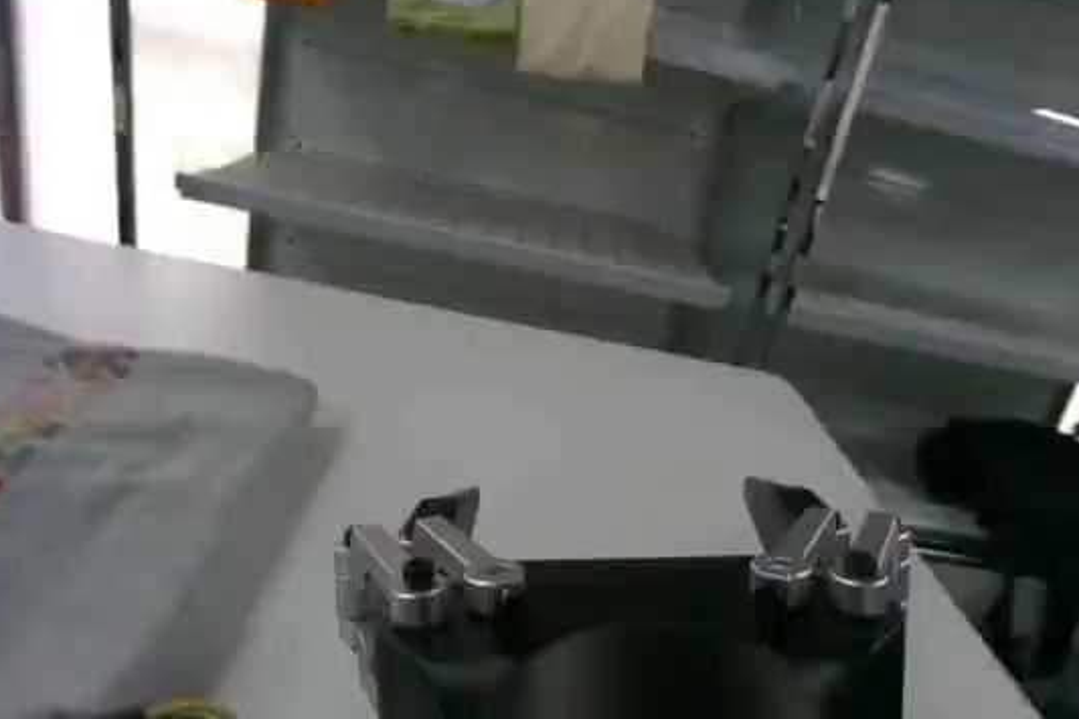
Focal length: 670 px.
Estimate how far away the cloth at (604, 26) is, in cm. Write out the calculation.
Physical size ≈ 18.8 cm
Opposite edges: (522, 21), (649, 30)
Size in the image = √((649 - 522)² + (30 - 21)²) = 127 px
Depth = focal length × physical size / size in the image = 670 × 18.8 / 127 = 99.2 cm
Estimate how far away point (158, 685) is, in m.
0.200
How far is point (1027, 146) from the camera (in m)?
1.102
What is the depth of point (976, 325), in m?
1.355
